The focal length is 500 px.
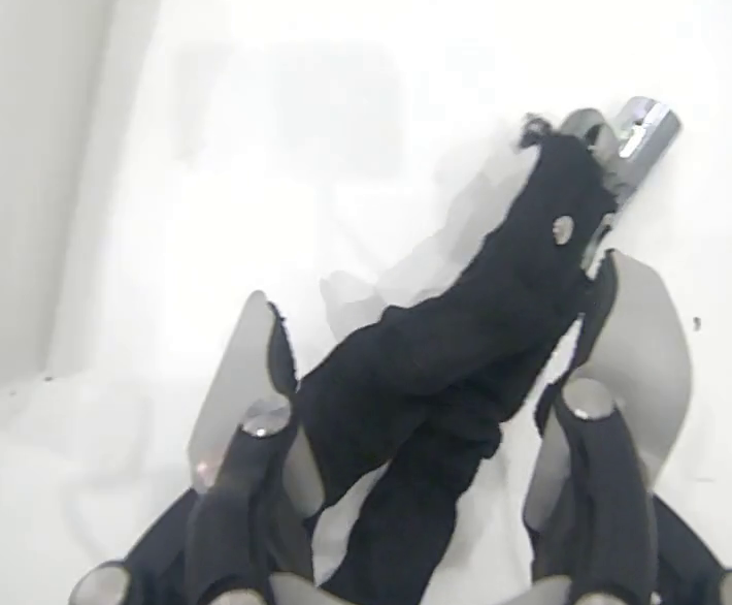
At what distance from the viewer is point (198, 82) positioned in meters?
0.155

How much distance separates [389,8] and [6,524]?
0.710 ft

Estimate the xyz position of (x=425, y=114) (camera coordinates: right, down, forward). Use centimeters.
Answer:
(1.8, -5.7, 14.8)

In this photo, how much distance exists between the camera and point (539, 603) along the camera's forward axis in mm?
58

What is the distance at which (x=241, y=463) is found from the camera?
82mm

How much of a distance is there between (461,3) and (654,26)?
59mm

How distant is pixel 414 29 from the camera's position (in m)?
0.146

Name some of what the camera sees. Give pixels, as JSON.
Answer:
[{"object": "cable lock", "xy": [470, 332]}]

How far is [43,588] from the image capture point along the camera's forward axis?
0.185 metres

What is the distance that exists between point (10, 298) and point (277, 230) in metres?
0.078

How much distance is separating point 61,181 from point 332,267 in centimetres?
8.5

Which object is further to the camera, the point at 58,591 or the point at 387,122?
the point at 58,591

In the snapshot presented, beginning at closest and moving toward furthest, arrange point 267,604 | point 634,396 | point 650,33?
point 267,604 → point 634,396 → point 650,33

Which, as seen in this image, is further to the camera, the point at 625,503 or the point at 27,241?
the point at 27,241

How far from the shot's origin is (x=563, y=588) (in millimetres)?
59

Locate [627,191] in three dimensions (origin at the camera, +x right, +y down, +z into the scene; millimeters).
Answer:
(77, -32, 137)

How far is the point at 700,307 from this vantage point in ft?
0.478

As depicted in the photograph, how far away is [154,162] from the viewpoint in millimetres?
160
